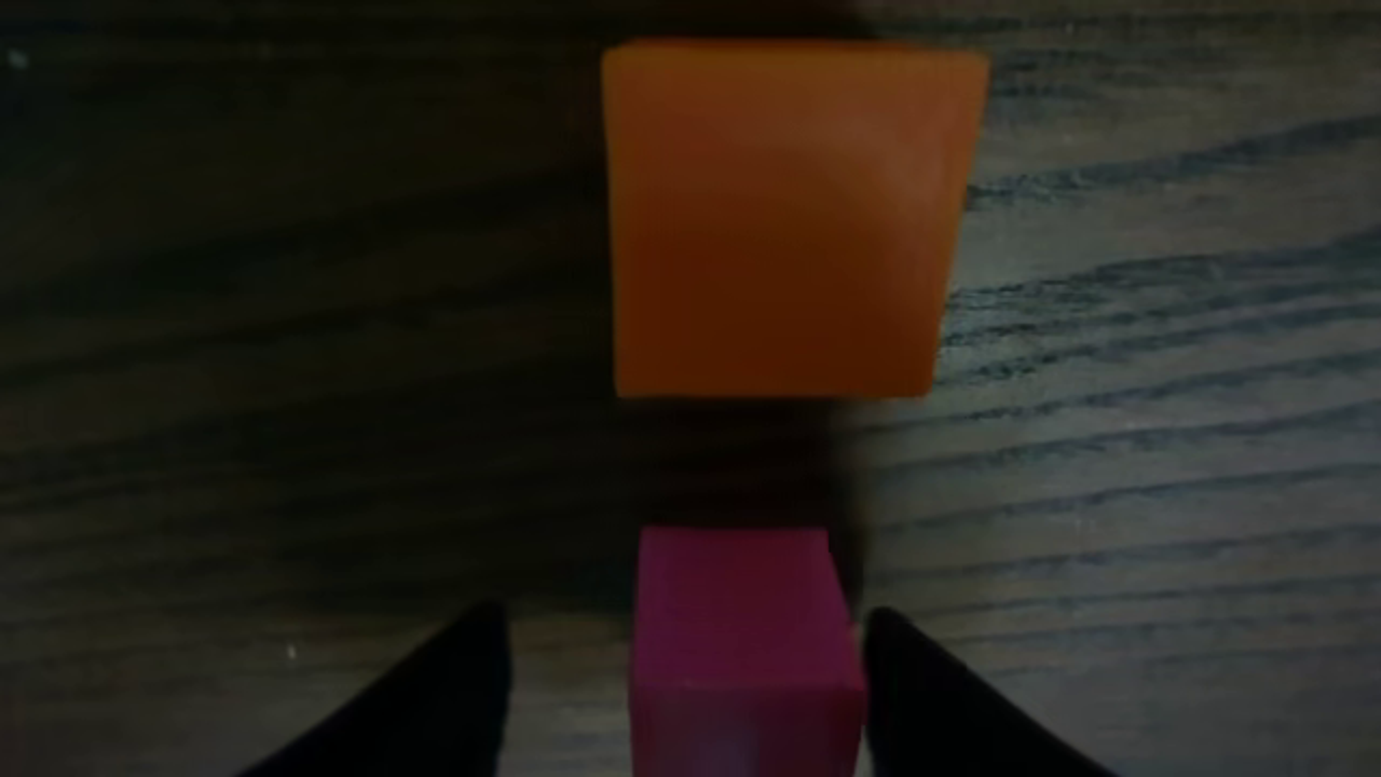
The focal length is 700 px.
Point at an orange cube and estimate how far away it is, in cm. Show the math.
Location: (792, 143)
Opposite edges: (613, 219), (959, 219)
Size in pixels = 959 - 613 = 346 px
Actual size ≈ 2.5 cm
Distance = focal length · actual size / size in pixels = 700 · 2.5 / 346 = 5.1 cm
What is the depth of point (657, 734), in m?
0.076
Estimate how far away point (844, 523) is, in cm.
9.6
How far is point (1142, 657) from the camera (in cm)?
10.8
